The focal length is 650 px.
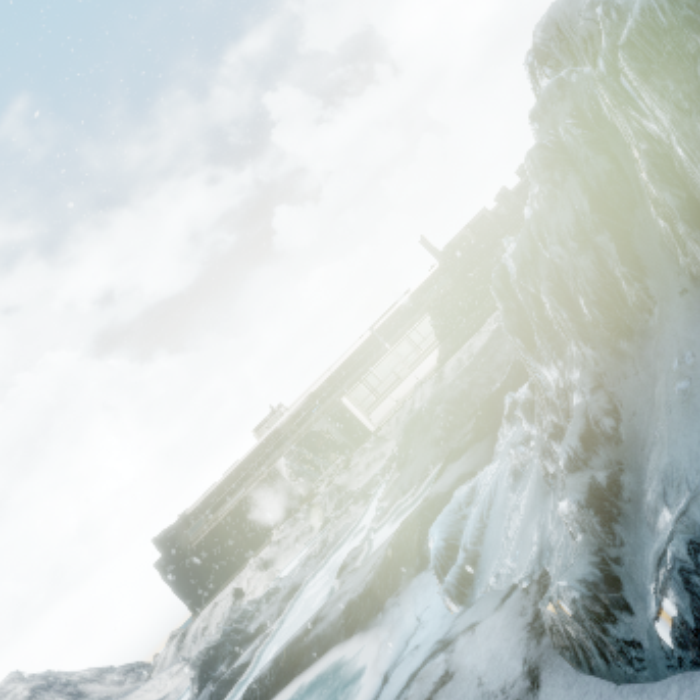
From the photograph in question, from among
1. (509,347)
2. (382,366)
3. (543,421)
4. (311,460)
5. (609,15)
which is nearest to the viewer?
(609,15)

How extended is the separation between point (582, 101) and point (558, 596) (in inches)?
207

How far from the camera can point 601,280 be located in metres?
6.36

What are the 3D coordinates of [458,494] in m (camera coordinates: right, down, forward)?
(2.04, 2.55, 12.36)

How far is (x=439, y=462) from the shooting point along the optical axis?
69.4 ft

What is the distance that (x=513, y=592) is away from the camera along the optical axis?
8.44 meters

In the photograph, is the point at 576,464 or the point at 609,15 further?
the point at 576,464

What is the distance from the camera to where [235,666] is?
76.0 ft

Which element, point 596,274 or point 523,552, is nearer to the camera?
point 596,274

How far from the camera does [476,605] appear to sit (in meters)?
9.41

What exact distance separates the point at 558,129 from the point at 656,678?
558 cm

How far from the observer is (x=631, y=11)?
5.05m

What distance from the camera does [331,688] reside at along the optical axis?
13.5 meters

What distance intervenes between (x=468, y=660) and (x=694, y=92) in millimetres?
6591

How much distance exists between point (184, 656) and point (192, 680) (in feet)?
35.9

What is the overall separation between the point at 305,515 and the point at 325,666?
2111 centimetres

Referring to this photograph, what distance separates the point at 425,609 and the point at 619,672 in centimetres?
612

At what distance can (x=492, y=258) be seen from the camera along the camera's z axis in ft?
127

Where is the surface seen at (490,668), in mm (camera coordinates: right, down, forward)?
(1564, 3348, 7517)

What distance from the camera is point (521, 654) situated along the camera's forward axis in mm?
7217

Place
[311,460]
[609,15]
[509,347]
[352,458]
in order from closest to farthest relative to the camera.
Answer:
[609,15] < [509,347] < [352,458] < [311,460]

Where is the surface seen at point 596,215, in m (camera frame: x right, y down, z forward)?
(2.55, -1.40, 6.37)
